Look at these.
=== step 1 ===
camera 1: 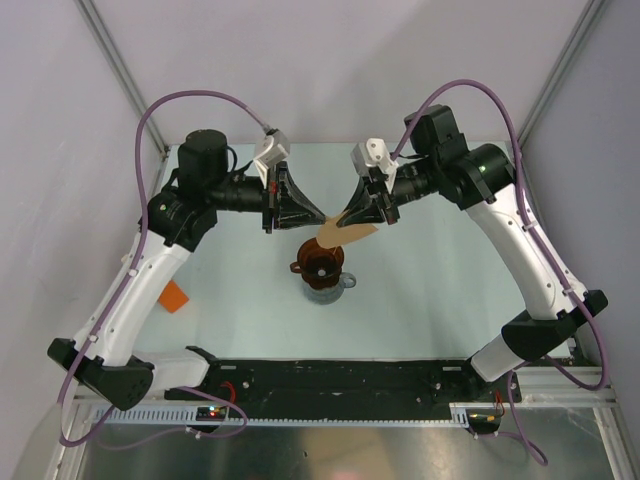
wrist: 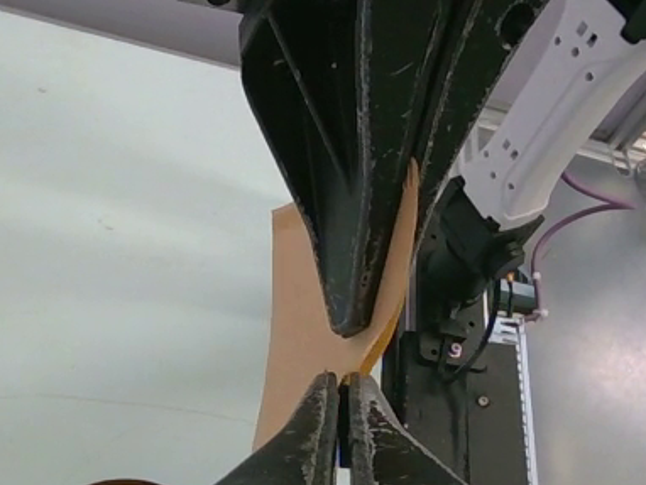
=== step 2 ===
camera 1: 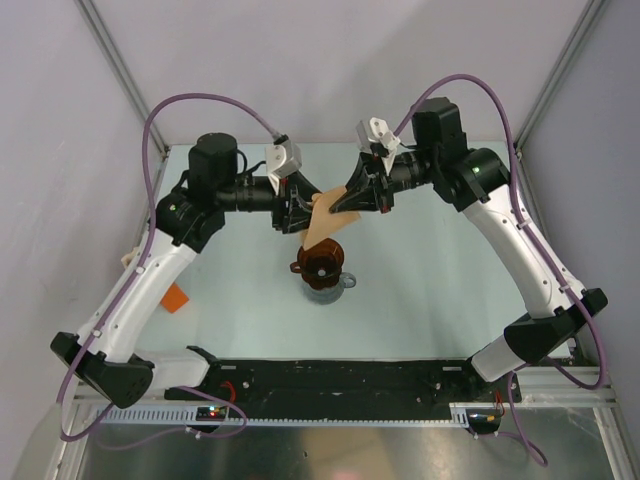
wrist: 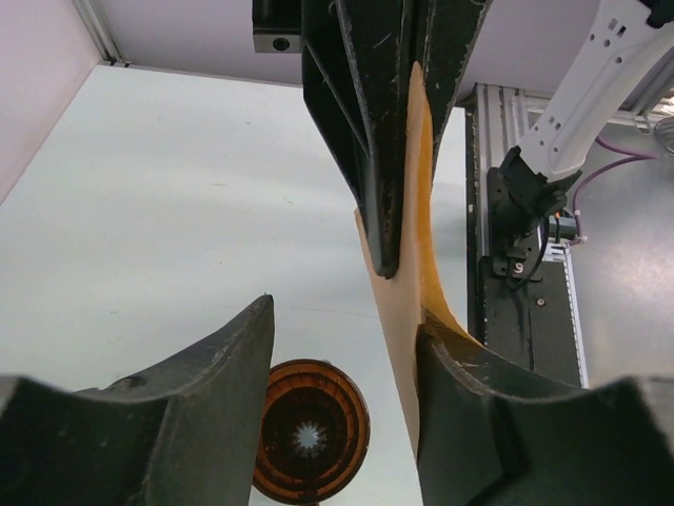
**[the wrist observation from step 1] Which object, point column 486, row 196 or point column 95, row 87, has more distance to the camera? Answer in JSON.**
{"estimate": "point column 95, row 87"}

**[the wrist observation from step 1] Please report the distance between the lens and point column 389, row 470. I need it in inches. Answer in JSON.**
{"estimate_in": 3.5}

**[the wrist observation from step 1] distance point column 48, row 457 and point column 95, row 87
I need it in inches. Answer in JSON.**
{"estimate_in": 15.9}

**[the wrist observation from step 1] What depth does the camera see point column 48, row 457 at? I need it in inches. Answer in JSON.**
{"estimate_in": 19.5}

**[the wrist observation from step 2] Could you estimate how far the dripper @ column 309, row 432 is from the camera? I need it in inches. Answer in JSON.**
{"estimate_in": 15.1}

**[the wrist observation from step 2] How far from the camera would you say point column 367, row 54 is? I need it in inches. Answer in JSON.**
{"estimate_in": 4.2}

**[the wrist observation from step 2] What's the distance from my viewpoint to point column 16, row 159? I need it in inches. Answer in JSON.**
{"estimate_in": 25.1}

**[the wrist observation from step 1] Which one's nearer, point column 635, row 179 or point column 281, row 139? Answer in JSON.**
{"estimate": "point column 281, row 139"}

